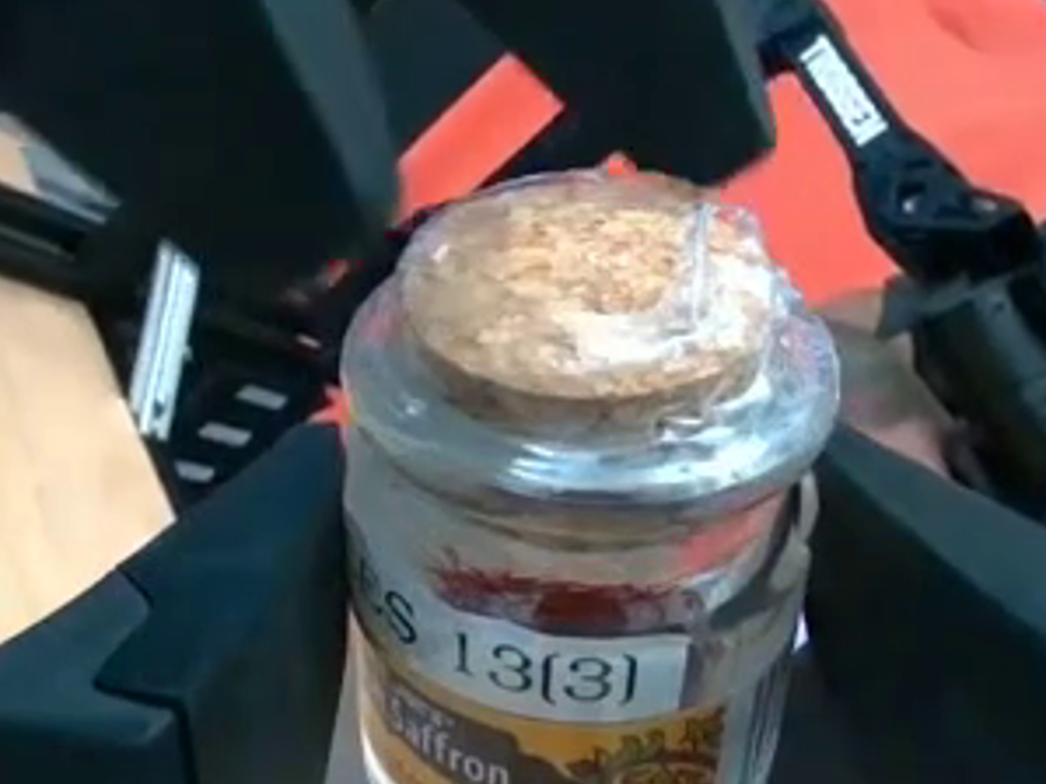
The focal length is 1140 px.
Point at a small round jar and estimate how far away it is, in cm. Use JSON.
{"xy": [585, 362], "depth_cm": 8.0}
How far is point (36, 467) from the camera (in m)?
0.569
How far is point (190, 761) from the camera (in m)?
0.061
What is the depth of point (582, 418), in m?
0.078
